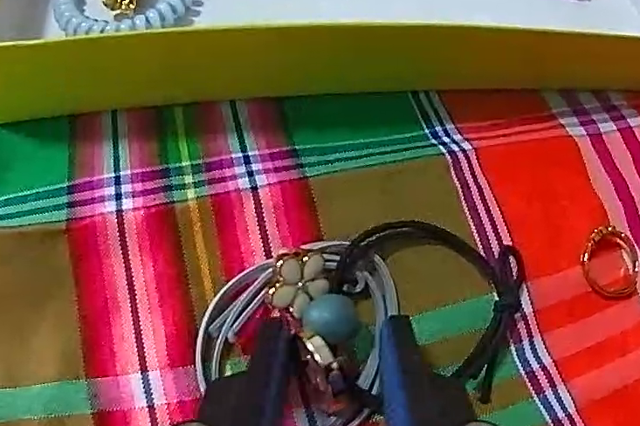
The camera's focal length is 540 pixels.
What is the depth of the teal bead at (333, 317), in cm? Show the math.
Real span ≈ 1.3 cm
Edges: (309, 303), (357, 331)
Span in the image = √((357 - 309)² + (331 - 303)²) = 56 px
Distance from the camera = focal length × real span / span in the image = 540 × 1.3 / 56 = 12.5 cm
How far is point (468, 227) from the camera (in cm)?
15.1
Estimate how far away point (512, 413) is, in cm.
12.5
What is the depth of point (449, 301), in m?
0.140
